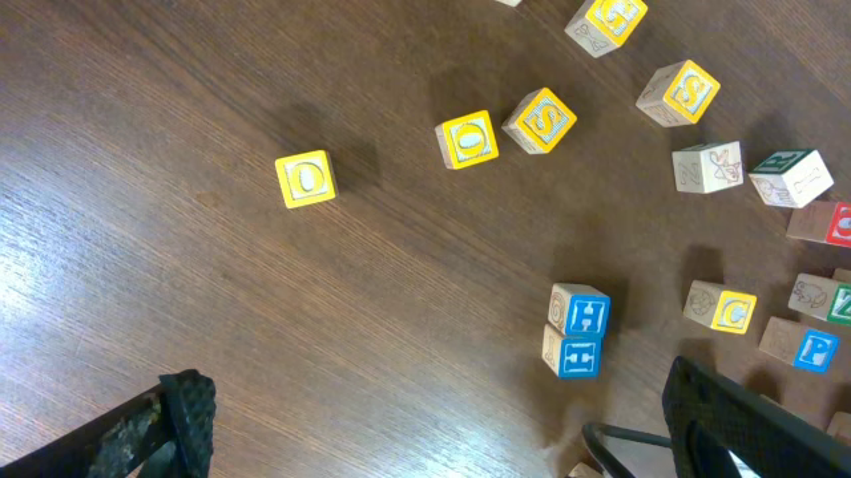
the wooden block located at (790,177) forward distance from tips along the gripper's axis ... 9 inches.
